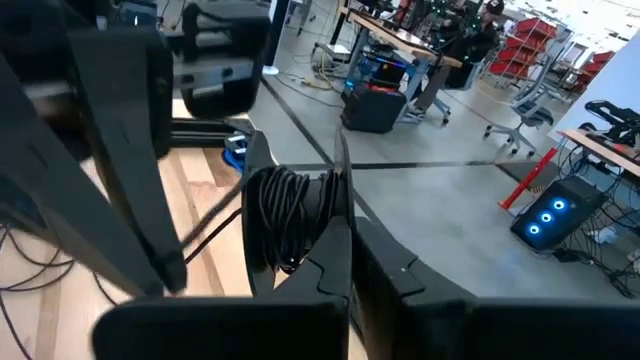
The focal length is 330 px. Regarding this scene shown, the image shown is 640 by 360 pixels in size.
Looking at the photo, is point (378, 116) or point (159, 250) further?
point (378, 116)

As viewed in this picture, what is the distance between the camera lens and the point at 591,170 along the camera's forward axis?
2418mm

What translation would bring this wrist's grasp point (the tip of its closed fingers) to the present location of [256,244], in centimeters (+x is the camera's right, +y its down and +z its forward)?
(-3.5, 0.8, 1.6)

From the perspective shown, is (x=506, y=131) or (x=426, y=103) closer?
(x=426, y=103)

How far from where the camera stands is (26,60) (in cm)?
10.0

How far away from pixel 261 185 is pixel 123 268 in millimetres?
58

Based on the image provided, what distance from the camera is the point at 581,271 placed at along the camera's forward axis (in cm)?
227.3

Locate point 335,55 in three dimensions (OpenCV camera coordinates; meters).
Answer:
(0.210, -1.503, 3.968)

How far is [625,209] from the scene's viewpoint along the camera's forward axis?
2.339 meters

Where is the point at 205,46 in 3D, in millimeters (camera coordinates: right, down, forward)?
(-50, -58, 143)

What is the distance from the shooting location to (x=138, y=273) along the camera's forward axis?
8.4 cm

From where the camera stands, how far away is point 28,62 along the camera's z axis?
10.1 centimetres

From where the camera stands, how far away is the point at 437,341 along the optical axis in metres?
0.046

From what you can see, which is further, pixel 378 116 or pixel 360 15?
pixel 360 15

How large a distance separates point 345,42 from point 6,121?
4451 mm

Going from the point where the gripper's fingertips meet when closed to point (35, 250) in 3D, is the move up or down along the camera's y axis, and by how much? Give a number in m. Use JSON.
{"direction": "down", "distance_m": 0.064}

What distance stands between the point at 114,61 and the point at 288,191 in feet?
0.237

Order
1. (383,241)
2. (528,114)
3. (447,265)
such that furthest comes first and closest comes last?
1. (528,114)
2. (447,265)
3. (383,241)

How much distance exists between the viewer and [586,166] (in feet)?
8.035

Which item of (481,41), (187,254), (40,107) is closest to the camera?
(40,107)

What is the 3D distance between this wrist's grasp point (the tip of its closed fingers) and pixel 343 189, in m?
0.015

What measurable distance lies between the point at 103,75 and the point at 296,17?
5064 mm

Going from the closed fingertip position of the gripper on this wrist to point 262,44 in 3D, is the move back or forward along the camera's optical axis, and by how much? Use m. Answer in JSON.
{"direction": "forward", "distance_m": 0.046}

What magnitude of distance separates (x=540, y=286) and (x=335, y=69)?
304.6cm

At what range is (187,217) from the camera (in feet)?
1.534

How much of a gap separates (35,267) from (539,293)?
2353 mm

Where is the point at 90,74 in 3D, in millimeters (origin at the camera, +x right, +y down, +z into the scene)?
(-69, -31, 97)
